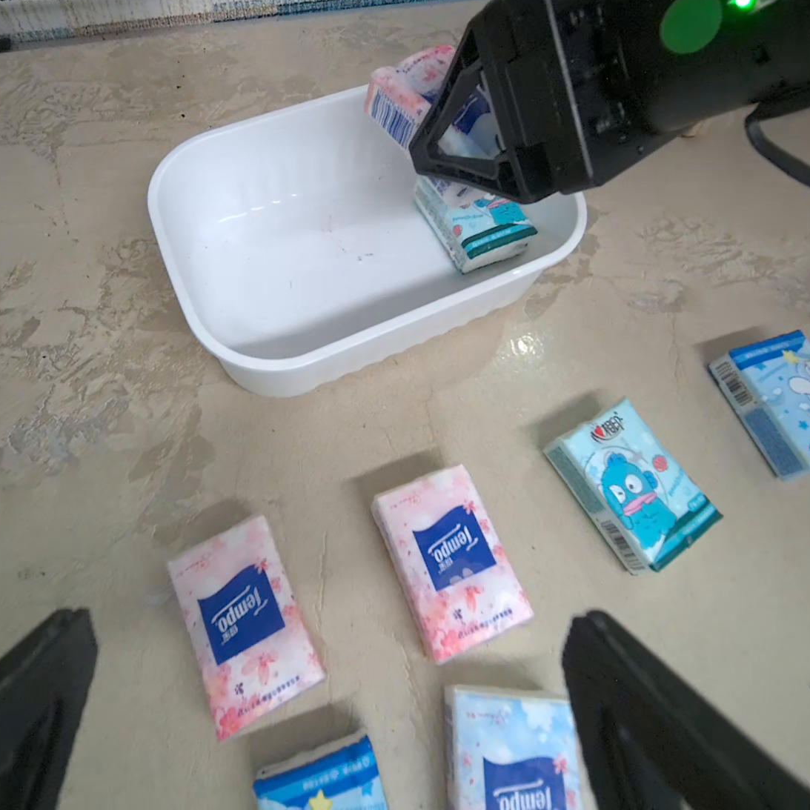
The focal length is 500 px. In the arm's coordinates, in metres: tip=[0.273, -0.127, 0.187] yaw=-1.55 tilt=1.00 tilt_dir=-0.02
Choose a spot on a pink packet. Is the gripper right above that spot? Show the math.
Pink packet: at (260, 663)
Going straight down, the gripper lands at: (316, 649)
Gap right in the picture ≈ -0.023 m
Gap up in the picture ≈ -0.006 m
Picture right, in the arm's axes = (cos(yaw), sin(yaw)) = (cos(-1.55), sin(-1.55)) = (0.021, -1.000)
Picture up, in the arm's axes = (-sin(yaw), cos(yaw)) = (1.000, 0.021)
Move = gap right × picture right + gap up × picture up = -0.023 × (0.021, -1.000) + (-0.006) × (1.000, 0.021) = (-0.006, 0.023) m
Goal = tip + move = (0.273, -0.127) + (-0.006, 0.023) = (0.267, -0.104) m
Distance to move = √((-0.006)² + 0.023²) = 0.024 m
Lined up (within 0.02 m)? 0.024 ≥ 0.02, so no
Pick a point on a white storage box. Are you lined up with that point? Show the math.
White storage box: at (314, 277)
Going straight down, the gripper lands at: (316, 649)
Gap right in the picture ≈ -0.004 m
Gap up in the picture ≈ 0.204 m
Picture right, in the arm's axes = (cos(yaw), sin(yaw)) = (cos(-1.55), sin(-1.55)) = (0.021, -1.000)
Picture up, in the arm's axes = (-sin(yaw), cos(yaw)) = (1.000, 0.021)
Move = gap right × picture right + gap up × picture up = -0.004 × (0.021, -1.000) + 0.204 × (1.000, 0.021) = (0.204, 0.008) m
Goal = tip + move = (0.273, -0.127) + (0.204, 0.008) = (0.477, -0.119) m
Distance to move = √(0.204² + 0.008²) = 0.204 m
Lined up (within 0.02 m)? 0.204 ≥ 0.02, so no
